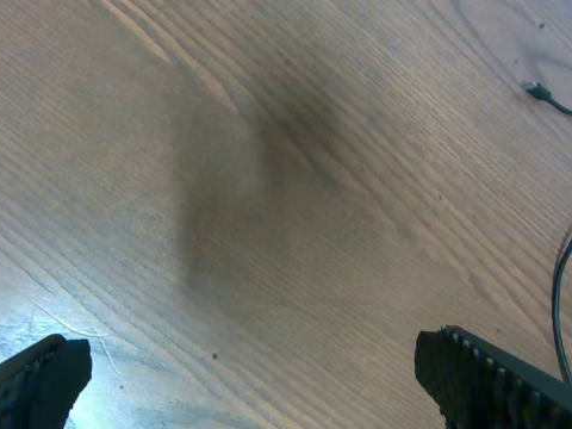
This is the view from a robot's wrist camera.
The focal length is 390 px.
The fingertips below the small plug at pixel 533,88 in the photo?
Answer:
Yes.
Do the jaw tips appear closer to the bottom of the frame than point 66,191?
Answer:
Yes.
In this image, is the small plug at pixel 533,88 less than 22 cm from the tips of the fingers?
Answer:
No.
